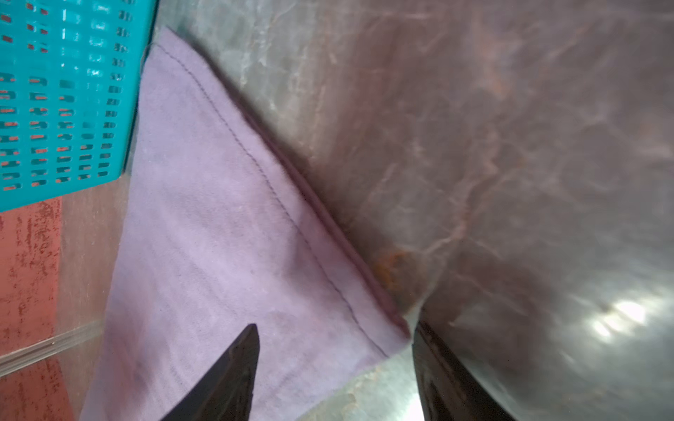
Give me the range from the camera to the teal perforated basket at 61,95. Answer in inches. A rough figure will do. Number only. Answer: 6
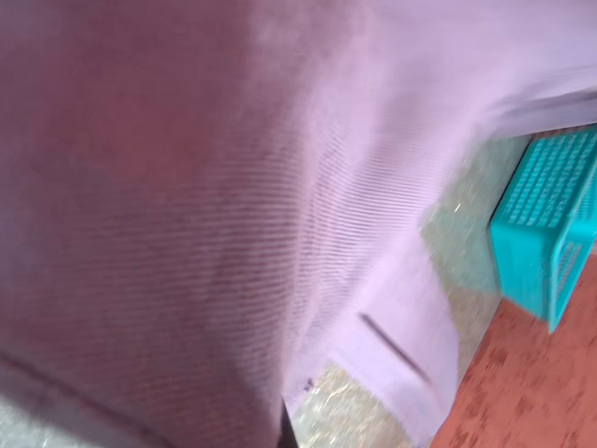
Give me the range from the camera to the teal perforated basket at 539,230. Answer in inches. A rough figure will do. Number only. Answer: 21
